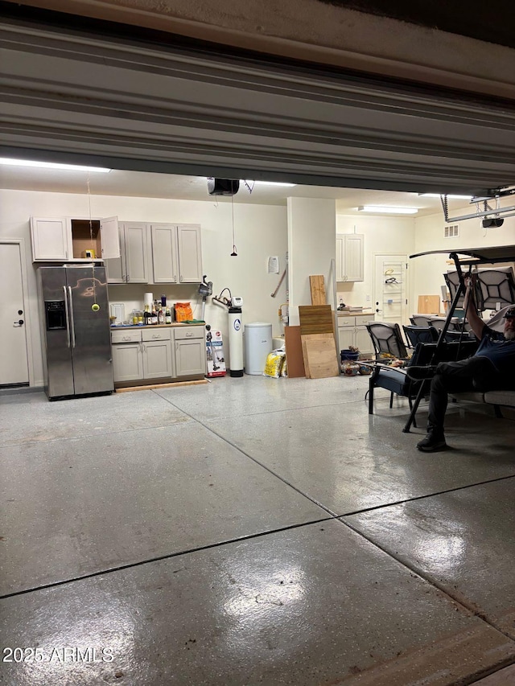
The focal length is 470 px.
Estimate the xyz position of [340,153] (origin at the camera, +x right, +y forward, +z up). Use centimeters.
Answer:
(51, 290, 116)

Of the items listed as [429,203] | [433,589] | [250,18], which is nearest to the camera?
[250,18]

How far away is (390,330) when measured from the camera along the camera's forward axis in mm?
5523

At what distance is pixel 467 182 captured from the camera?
3873mm

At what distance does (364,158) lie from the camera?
3.02 meters

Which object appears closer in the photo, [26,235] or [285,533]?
[285,533]

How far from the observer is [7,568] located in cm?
256

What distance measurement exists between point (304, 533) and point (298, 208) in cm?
650

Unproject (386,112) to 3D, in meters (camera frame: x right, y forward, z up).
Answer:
(0.63, 2.32, 1.13)

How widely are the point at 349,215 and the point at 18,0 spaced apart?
9.22 metres

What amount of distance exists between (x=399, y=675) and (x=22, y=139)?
2.95 metres

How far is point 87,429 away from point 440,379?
12.2ft

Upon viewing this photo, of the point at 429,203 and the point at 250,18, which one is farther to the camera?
the point at 429,203

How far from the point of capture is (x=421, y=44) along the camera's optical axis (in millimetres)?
1816

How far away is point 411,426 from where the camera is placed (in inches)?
198

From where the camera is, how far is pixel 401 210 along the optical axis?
9.59 m

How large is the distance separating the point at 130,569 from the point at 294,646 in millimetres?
1008

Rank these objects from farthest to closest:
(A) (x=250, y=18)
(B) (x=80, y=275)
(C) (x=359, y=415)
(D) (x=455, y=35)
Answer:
(B) (x=80, y=275) → (C) (x=359, y=415) → (D) (x=455, y=35) → (A) (x=250, y=18)

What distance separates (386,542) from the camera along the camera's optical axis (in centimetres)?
272

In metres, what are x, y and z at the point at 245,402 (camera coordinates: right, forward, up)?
(-0.17, 6.40, -0.80)

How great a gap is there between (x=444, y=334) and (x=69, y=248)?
18.1 ft

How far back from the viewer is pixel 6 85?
76.8 inches

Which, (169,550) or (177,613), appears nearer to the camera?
(177,613)
